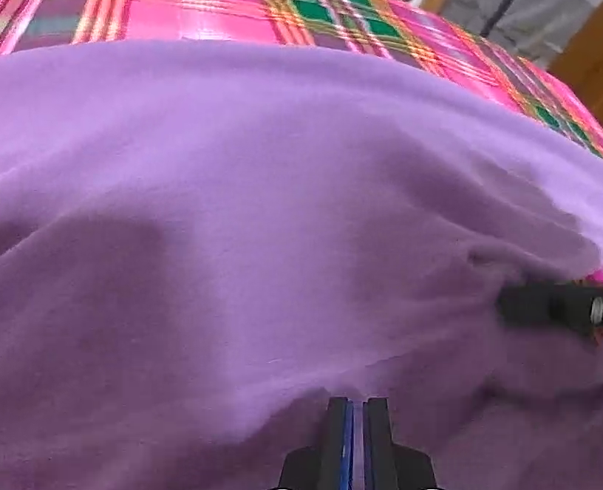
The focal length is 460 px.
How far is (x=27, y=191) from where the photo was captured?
0.147m

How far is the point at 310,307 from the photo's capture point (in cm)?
16.0

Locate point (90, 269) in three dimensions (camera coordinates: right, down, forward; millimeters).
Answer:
(-70, 6, 139)

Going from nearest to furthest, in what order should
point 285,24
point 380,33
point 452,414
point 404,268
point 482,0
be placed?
point 452,414, point 404,268, point 285,24, point 380,33, point 482,0

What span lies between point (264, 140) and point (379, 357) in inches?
4.27

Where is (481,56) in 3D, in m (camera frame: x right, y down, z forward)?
(0.210, -0.236, 0.490)

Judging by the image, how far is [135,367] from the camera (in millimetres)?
127

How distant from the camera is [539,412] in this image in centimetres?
16.5

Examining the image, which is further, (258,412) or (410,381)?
(410,381)

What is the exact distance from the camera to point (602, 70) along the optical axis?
1.469 m

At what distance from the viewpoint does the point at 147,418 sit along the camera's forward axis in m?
0.119

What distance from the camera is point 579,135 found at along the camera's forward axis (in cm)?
46.8

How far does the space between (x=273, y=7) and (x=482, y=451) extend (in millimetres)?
354

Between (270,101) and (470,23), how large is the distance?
1794mm

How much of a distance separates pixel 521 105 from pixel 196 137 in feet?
1.256

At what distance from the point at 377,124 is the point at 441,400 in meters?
0.149

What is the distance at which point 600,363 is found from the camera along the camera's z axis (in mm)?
192

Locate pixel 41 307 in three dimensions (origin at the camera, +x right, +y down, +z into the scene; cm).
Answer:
(-8.2, 1.7, 12.5)

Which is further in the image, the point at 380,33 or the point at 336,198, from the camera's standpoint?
the point at 380,33

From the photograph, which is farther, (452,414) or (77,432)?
(452,414)

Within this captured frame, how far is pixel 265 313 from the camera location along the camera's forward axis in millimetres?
152

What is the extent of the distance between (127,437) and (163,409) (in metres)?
0.014

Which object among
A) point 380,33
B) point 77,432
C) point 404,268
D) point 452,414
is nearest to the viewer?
point 77,432
